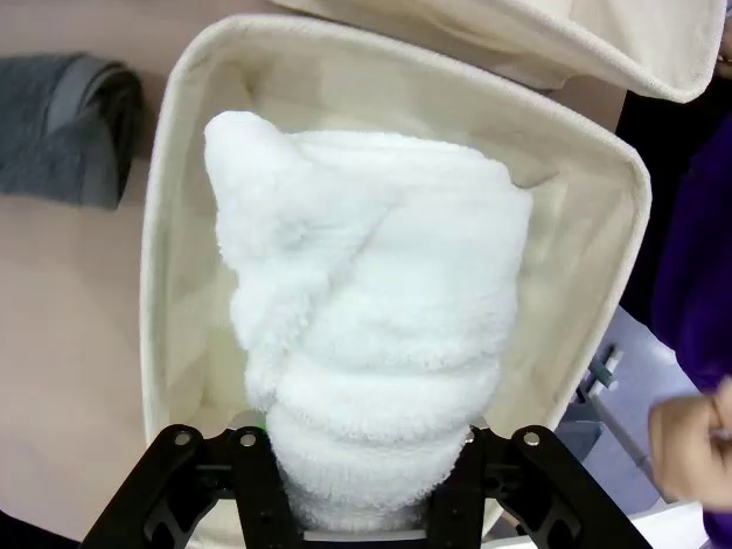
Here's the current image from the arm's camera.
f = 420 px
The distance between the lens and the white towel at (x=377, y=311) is 0.09 meters.
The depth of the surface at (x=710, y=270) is 0.34 meters.
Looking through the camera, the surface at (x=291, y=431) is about 0.09 meters away.
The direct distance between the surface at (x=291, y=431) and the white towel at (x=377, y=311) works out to 0.04 meters.
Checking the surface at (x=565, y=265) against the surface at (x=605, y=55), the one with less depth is the surface at (x=605, y=55).
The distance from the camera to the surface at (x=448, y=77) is 0.16 meters.
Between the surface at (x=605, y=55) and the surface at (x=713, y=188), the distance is 0.34 meters.
